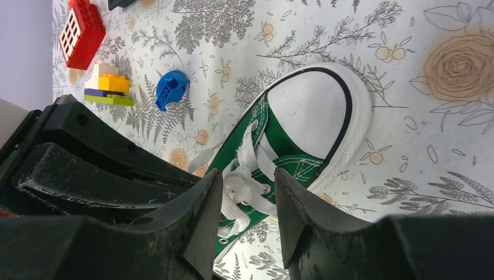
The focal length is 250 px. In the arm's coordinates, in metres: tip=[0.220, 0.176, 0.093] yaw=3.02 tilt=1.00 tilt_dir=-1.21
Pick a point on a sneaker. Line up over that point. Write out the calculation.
Sneaker: at (299, 130)
Going straight down, the gripper lands at: (309, 160)
Error right in the image ~ 0.012 m (measured parallel to the ground, though from here the point appears left of the landing spot)
Error up in the image ~ 0.026 m
Image right, in the arm's axes = (cos(yaw), sin(yaw)) = (cos(3.02), sin(3.02)) = (-0.993, 0.121)
Image up, in the arm's axes = (-sin(yaw), cos(yaw)) = (-0.121, -0.993)
Move = error right * image right + error up * image up = 0.012 * (-0.993, 0.121) + 0.026 * (-0.121, -0.993) = (-0.015, -0.024) m
Target = tip + move = (0.220, 0.176) + (-0.015, -0.024) = (0.205, 0.152) m
Distance to move = sqrt((-0.015)**2 + (-0.024)**2) = 0.028 m
Lined up before moving (within 0.02 m)? 0.028 >= 0.02, so no
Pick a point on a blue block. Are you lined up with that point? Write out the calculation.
Blue block: at (173, 81)
Going straight down, the gripper lands at: (309, 160)
Error right in the image ~ -0.165 m
Error up in the image ~ 0.087 m
Image right, in the arm's axes = (cos(yaw), sin(yaw)) = (cos(3.02), sin(3.02)) = (-0.993, 0.121)
Image up, in the arm's axes = (-sin(yaw), cos(yaw)) = (-0.121, -0.993)
Move = error right * image right + error up * image up = -0.165 * (-0.993, 0.121) + 0.087 * (-0.121, -0.993) = (0.153, -0.106) m
Target = tip + move = (0.220, 0.176) + (0.153, -0.106) = (0.373, 0.070) m
Distance to move = sqrt(0.153**2 + (-0.106)**2) = 0.186 m
Lined up (within 0.02 m)? 0.186 >= 0.02, so no
